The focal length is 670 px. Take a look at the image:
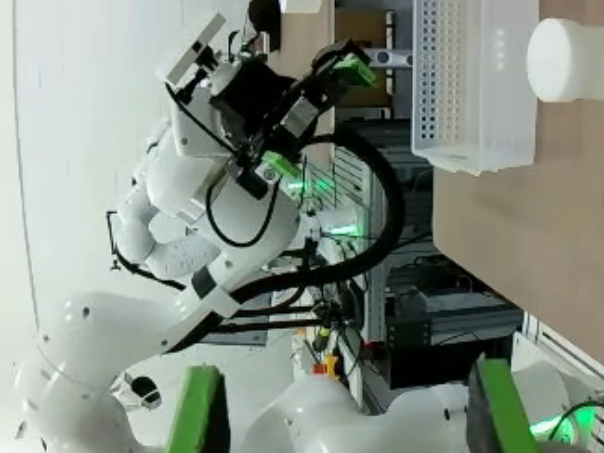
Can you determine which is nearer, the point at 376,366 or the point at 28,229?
the point at 376,366

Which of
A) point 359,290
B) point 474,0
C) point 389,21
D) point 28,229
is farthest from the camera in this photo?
point 28,229

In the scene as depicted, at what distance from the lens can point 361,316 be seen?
1943mm

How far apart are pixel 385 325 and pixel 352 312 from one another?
0.382ft

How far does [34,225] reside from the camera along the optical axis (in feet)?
13.934

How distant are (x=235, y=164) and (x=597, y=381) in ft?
1.819

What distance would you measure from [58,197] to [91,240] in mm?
364

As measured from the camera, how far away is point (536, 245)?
729mm

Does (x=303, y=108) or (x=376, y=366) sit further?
(x=376, y=366)

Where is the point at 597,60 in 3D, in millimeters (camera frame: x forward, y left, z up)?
(362, -173, 98)

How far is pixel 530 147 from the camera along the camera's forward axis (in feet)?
2.349

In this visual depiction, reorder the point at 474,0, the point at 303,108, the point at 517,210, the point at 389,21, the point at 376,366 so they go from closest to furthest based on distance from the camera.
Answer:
the point at 303,108
the point at 517,210
the point at 474,0
the point at 376,366
the point at 389,21

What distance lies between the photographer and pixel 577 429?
853 millimetres

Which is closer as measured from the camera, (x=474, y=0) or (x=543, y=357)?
(x=474, y=0)

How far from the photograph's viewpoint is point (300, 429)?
2.772 ft

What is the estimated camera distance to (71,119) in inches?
163.73

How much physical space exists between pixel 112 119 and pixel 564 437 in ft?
12.645

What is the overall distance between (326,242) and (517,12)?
4.224 feet

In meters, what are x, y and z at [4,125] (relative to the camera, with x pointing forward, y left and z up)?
(4.063, 1.933, 0.650)

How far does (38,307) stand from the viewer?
4365 mm

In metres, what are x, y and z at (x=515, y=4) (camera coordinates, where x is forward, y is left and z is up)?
(0.676, -0.229, 0.239)

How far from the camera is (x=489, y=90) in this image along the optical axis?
689 mm
